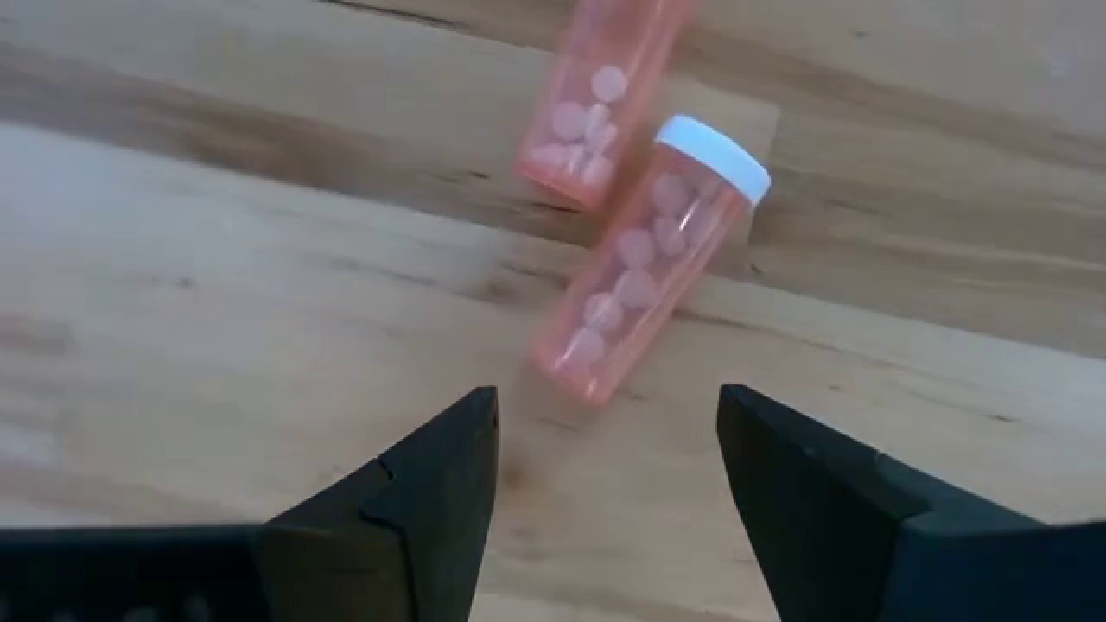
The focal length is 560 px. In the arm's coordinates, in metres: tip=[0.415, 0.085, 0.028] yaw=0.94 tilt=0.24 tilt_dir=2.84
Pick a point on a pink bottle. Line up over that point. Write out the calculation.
Pink bottle: at (700, 190)
Spot straight below the gripper: (615, 367)
Error right in the picture ≈ 0.020 m
Error up in the picture ≈ 0.043 m
Picture right, in the arm's axes = (cos(yaw), sin(yaw)) = (cos(0.94), sin(0.94)) = (0.590, 0.808)
Picture up, in the arm's axes = (-sin(yaw), cos(yaw)) = (-0.808, 0.590)
Move = error right × picture right + error up × picture up = 0.020 × (0.590, 0.808) + 0.043 × (-0.808, 0.590) = (-0.023, 0.042) m
New position = tip + move = (0.415, 0.085) + (-0.023, 0.042) = (0.392, 0.127) m
Length of the move = √((-0.023)² + 0.042²) = 0.048 m
Lined up already (within 0.02 m)? 0.048 ≥ 0.02, so no
